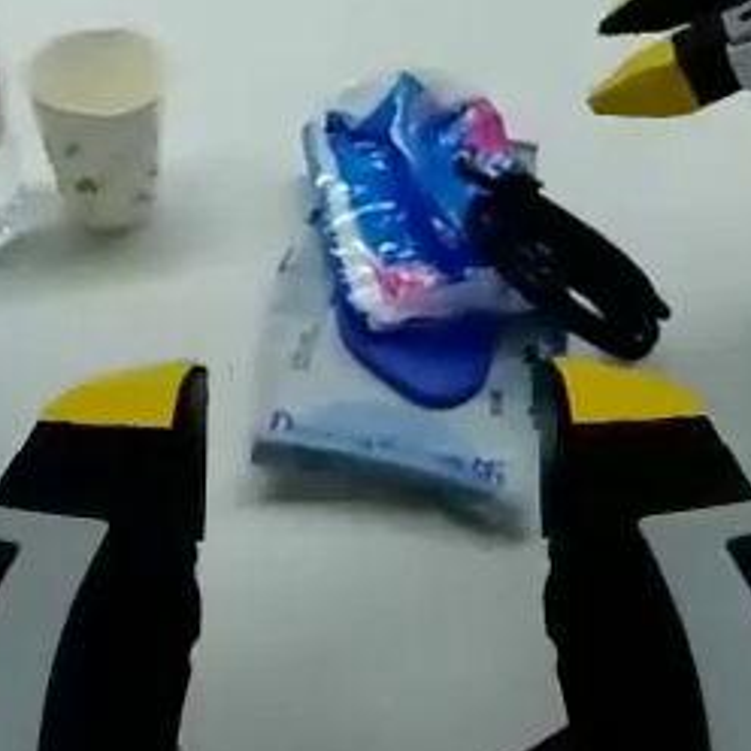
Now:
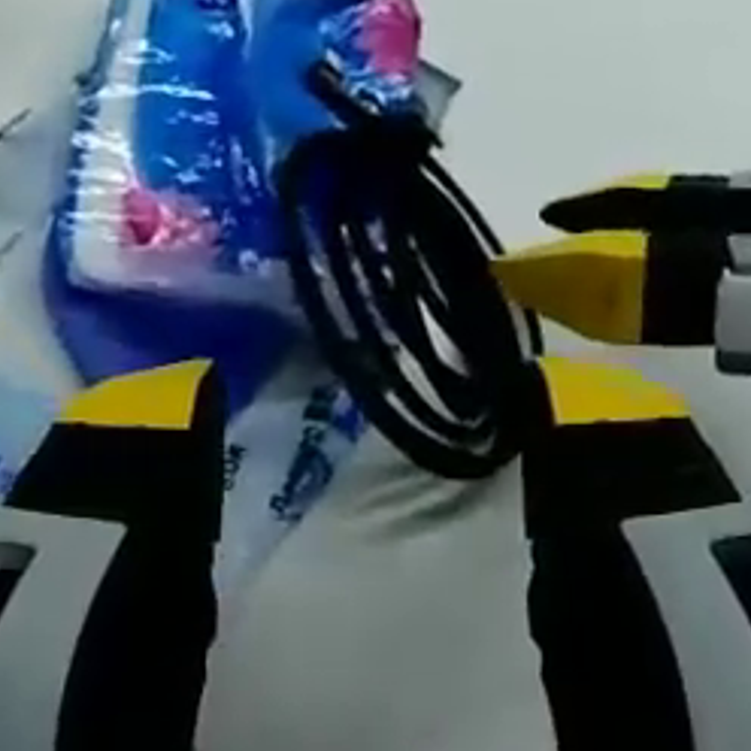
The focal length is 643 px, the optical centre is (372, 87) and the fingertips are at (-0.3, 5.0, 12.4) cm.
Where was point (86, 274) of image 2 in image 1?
[380, 322]
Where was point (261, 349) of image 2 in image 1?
[486, 333]
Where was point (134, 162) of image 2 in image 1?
[373, 254]
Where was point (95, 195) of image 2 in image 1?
[359, 279]
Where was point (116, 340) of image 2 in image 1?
[403, 355]
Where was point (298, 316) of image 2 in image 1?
[502, 306]
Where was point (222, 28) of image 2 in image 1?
[378, 162]
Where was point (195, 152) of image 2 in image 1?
[404, 238]
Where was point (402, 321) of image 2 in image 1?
[558, 297]
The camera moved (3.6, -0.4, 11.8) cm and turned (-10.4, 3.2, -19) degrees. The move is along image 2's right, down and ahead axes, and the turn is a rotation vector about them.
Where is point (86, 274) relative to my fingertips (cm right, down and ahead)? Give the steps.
In image 1: (380, 322)
Lens distortion: too large to triangulate
Estimated depth ≈ 14.5 cm
Right of the camera ≈ -7.2 cm
Down from the camera ≈ 4.7 cm
From the fingertips = (right, down, depth) - fingertips = (-7.2, 4.7, 14.5) - (-0.3, 5.0, 12.4) = (-6.9, -0.3, 2.1) cm
Between the fingers? no
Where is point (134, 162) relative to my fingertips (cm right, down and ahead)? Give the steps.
In image 1: (373, 254)
Lens distortion: small
With the camera's turn undone = (373, 254) rotated by (10.4, -3.2, 19) degrees = (304, 122)
Parallax in x = 304 - 134 = 170 px
Pixels from centre = 304 - 372 = -68 px
Depth = (focal length · move right - pixels from centre · move ahead) / parallax = (643 · 3.6 - (-68) · 11.8) / 170 = (2314.8 - (-802.4)) / 170 = 3117.2 / 170 = 18.3 cm
Right of the camera ≈ -7.1 cm
Down from the camera ≈ 2.3 cm
From the fingertips = (right, down, depth) - fingertips = (-7.1, 2.3, 18.3) - (-0.3, 5.0, 12.4) = (-6.8, -2.7, 5.9) cm
Between the fingers? no
